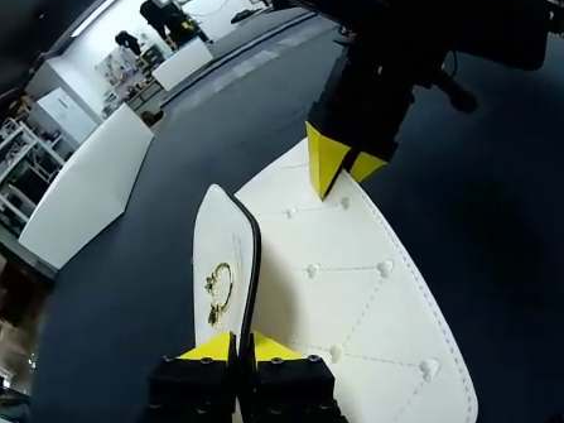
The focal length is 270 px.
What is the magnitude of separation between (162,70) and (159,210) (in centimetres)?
129.2

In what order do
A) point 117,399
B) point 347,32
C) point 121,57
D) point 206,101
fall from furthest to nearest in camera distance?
point 121,57 → point 206,101 → point 117,399 → point 347,32

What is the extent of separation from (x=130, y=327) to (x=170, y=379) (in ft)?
0.800

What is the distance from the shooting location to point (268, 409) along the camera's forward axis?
0.063m

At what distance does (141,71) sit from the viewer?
454.0cm

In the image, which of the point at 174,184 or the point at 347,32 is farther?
the point at 174,184

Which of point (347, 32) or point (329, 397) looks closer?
point (329, 397)

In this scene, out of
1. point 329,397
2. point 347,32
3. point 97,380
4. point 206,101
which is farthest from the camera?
point 206,101

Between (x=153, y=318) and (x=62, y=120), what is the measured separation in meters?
5.127

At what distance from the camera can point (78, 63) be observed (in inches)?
151.23

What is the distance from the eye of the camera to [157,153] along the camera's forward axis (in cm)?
60.0

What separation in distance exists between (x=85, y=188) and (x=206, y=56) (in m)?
1.215

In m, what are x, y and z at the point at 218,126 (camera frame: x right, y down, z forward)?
(-0.118, -0.168, 0.495)

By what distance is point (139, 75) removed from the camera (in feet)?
15.002

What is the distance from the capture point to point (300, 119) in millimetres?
363

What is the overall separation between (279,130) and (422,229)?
0.251 m

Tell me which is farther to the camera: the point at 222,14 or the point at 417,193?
the point at 222,14

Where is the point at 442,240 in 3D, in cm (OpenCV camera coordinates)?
(11.8, 1.7, 16.9)

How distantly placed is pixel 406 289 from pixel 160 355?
22.3cm

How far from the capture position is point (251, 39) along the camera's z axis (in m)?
1.174

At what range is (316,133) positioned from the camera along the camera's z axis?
146 mm

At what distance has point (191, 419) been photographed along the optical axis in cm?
5.6

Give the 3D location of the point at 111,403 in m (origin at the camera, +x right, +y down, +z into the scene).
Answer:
(-0.176, 0.204, 0.186)
